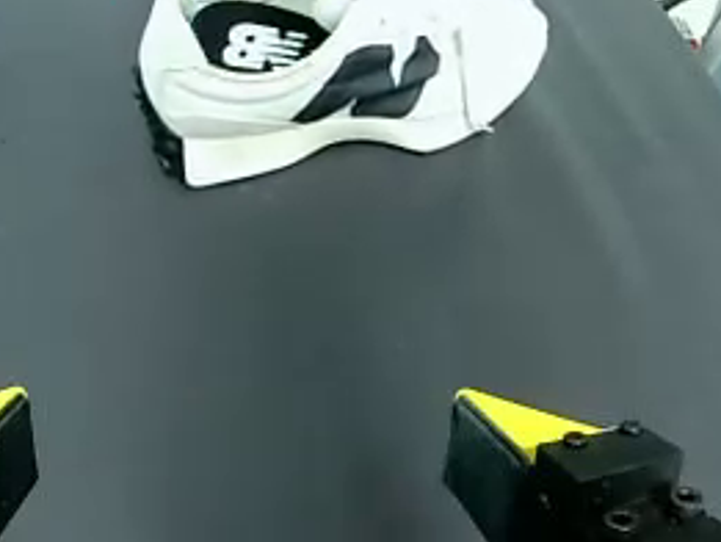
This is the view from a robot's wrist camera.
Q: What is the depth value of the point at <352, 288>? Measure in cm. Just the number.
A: 34.2
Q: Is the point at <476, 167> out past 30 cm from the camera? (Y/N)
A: Y
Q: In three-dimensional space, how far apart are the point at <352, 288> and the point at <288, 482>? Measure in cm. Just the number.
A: 11.6
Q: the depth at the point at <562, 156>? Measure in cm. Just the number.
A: 40.1
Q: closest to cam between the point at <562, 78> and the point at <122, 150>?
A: point at <122, 150>
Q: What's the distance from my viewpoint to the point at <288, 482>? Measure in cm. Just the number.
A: 29.6
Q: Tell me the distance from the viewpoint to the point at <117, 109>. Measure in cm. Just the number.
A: 36.5
